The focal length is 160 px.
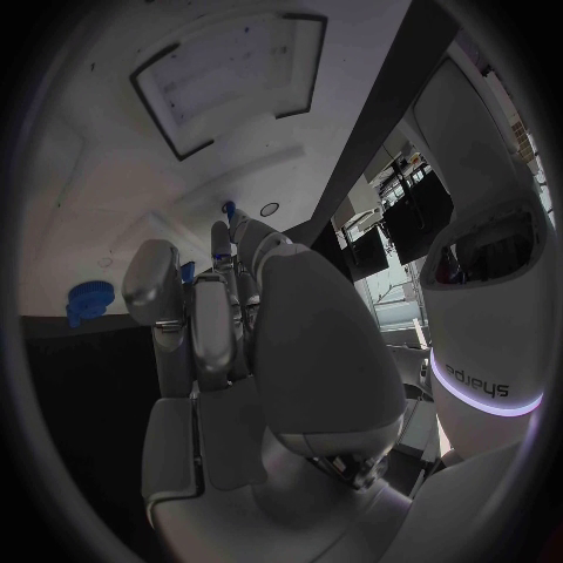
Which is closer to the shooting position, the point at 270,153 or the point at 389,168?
the point at 270,153

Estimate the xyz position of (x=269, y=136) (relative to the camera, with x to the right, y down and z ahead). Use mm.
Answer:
(-6, -76, 88)

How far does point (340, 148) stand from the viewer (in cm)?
12.7

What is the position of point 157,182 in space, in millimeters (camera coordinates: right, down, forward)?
(-75, -49, 74)

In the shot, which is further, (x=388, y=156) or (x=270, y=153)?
(x=388, y=156)

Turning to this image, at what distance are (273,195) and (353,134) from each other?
0.094m

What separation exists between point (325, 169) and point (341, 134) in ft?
0.141

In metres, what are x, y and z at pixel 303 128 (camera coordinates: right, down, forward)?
(0.018, -0.086, 0.091)

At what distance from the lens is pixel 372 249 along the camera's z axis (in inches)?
55.04

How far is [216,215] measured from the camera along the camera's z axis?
13.2 centimetres

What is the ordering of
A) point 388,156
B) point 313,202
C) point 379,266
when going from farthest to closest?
point 379,266, point 388,156, point 313,202

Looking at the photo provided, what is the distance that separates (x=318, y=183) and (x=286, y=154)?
8.1 cm

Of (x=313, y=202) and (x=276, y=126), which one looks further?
(x=313, y=202)

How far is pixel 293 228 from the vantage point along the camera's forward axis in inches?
11.34

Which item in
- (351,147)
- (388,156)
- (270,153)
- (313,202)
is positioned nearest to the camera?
(270,153)

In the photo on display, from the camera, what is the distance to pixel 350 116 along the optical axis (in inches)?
3.64

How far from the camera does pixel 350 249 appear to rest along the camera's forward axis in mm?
1466

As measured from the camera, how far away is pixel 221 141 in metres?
0.075

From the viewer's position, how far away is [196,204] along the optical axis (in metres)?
0.107

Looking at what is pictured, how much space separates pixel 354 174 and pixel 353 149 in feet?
0.201

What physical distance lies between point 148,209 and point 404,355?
0.589 meters

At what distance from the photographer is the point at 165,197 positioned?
88mm

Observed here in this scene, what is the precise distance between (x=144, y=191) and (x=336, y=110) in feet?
0.451
